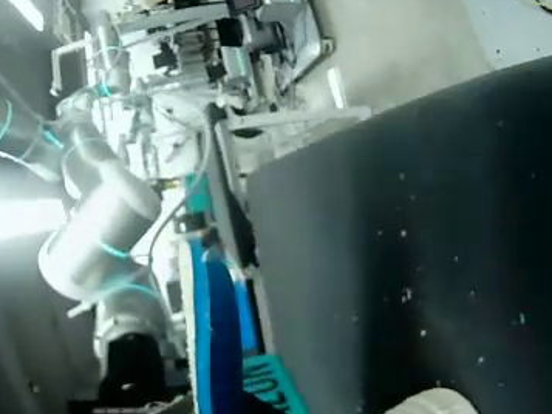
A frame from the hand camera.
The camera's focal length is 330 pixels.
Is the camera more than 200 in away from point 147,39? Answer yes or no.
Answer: No
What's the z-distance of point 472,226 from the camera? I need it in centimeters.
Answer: 12.7 cm
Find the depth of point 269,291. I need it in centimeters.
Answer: 66.6 cm
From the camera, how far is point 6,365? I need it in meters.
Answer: 2.075 m
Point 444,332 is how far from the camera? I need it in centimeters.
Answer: 14.9 cm
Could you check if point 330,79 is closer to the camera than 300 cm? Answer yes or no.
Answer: Yes
